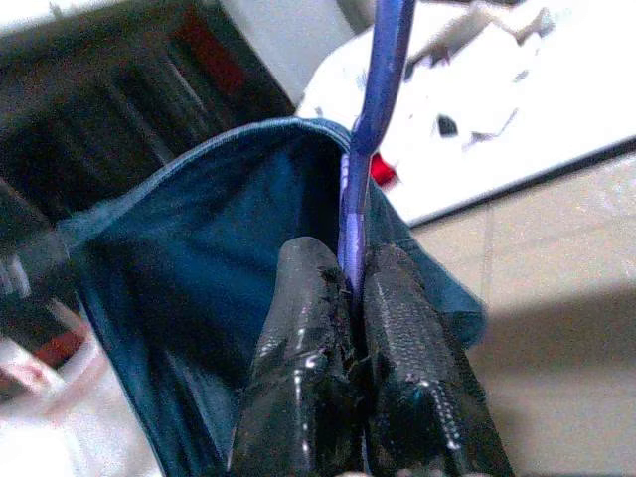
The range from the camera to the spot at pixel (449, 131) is 47.4 centimetres.
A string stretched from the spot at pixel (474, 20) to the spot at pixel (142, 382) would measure 59.5 centimetres.
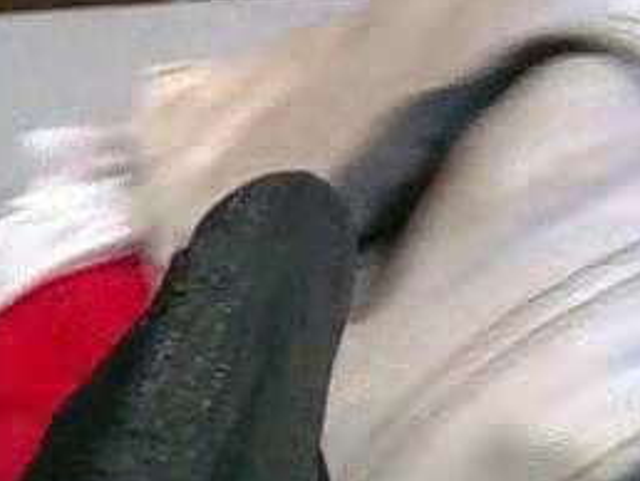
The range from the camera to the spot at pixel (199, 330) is 7.3 centimetres.
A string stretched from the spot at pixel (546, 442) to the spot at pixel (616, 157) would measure 5.8 centimetres.
